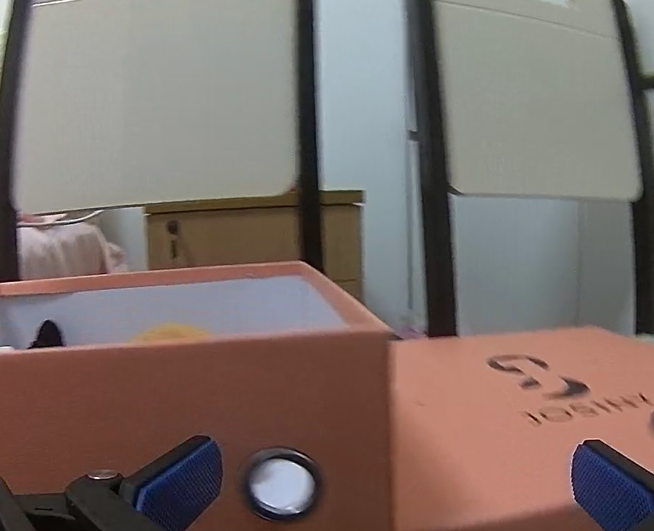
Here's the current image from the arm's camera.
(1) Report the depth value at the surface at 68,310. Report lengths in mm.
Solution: About 470 mm.
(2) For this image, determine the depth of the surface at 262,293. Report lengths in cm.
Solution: About 48.9 cm.
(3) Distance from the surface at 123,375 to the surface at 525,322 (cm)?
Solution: About 96.5 cm.
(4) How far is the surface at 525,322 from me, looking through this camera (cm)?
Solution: About 101.0 cm.
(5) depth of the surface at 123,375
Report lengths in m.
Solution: About 0.157 m.
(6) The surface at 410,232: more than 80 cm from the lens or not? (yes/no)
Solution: Yes.
